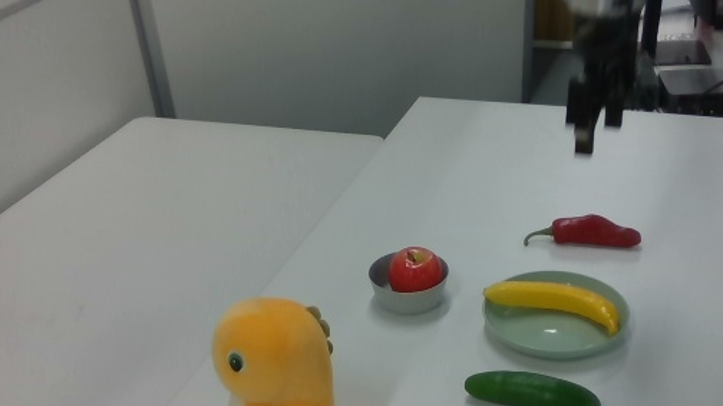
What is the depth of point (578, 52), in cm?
102.1
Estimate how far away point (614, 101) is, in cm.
111.2
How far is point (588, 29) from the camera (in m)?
0.997
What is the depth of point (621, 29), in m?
0.986
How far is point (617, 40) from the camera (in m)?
0.993
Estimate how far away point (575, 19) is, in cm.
101.1
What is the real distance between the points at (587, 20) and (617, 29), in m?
0.038
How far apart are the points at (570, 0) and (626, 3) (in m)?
0.070
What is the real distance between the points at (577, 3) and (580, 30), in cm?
3.3
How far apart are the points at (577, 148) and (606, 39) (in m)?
0.131
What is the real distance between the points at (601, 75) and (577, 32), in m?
0.057
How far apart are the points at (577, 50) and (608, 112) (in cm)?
12.8
